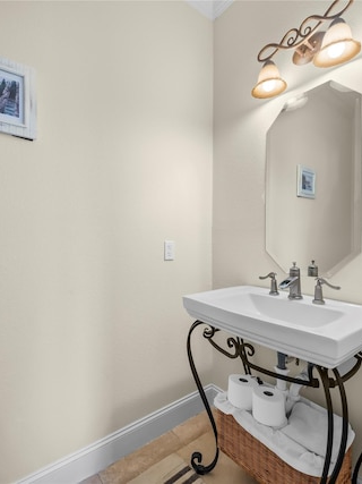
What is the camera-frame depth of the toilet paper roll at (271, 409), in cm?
106.6
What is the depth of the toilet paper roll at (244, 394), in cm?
118.0
